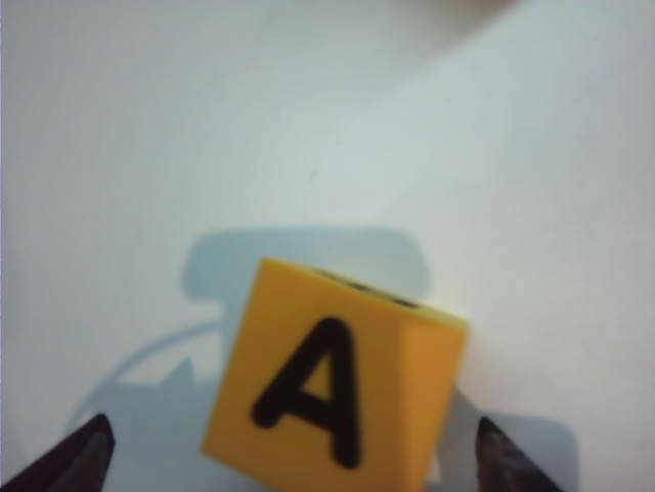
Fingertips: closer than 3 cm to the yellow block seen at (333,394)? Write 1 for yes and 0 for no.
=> 1
